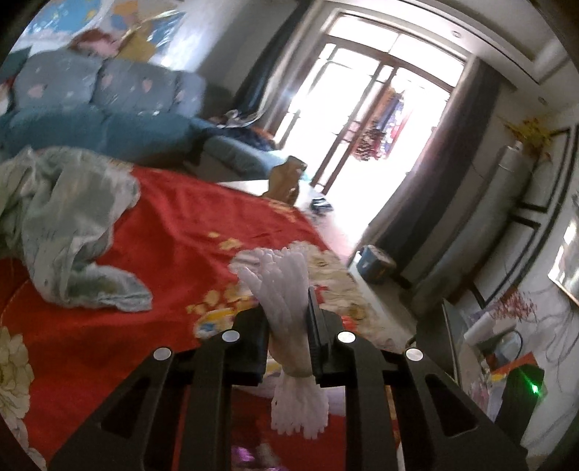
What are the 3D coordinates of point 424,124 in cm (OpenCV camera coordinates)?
(165.4, -136.7, 215.6)

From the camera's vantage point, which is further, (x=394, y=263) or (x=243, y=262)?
(x=394, y=263)

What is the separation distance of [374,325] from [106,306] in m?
0.439

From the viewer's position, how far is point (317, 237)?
61.8 centimetres

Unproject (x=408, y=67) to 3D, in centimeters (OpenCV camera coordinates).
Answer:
(134.4, -189.8, 173.0)

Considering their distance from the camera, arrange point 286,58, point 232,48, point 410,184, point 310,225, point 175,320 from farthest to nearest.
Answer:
point 232,48 → point 286,58 → point 410,184 → point 310,225 → point 175,320

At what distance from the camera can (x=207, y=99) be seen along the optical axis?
232.9cm

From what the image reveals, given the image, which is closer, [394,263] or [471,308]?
[471,308]

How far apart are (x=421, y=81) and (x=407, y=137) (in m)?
0.786

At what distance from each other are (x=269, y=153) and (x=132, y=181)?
1.827 meters

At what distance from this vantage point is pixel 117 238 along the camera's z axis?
0.266m

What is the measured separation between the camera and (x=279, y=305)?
0.330ft

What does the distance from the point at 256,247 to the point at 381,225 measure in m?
1.843

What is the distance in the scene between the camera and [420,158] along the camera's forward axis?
172.5cm

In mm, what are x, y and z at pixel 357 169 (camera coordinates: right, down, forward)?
(911, -879, 2833)

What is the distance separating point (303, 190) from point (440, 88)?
2020mm

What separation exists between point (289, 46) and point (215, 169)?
180.9cm

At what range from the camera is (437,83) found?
5.323ft

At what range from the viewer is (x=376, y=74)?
1909 millimetres

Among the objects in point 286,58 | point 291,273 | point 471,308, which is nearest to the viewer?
point 291,273

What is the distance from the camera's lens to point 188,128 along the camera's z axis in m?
1.776

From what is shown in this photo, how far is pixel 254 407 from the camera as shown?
18.1 cm

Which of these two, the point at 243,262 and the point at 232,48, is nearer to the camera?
the point at 243,262
